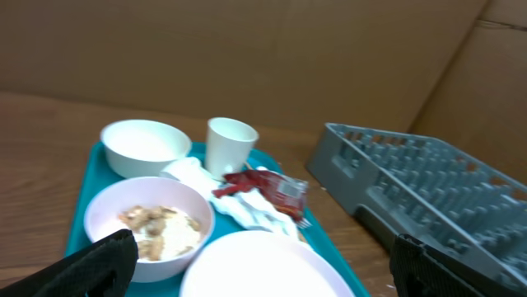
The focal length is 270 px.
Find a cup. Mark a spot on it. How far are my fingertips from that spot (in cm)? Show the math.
Where the fingertips would meet: at (261, 244), depth: about 9.5 cm
Cup: at (240, 133), depth: about 44.2 cm
Ahead = object depth - fingertip depth = 44.2 - 9.5 = 34.7 cm
Right of the fingertips: about -3.7 cm
Down from the fingertips: about -6.0 cm
Total distance = sqrt(ahead^2 + right^2 + down^2) = sqrt(34.7^2 + (-3.7)^2 + (-6.0)^2) = 35.4 cm
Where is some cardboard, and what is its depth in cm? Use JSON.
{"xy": [297, 64], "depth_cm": 67.1}
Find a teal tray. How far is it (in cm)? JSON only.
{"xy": [100, 177], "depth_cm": 35.1}
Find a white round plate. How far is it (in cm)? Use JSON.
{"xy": [255, 264], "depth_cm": 31.1}
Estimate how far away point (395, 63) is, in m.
0.801
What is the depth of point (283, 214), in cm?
36.8
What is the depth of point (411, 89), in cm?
89.6
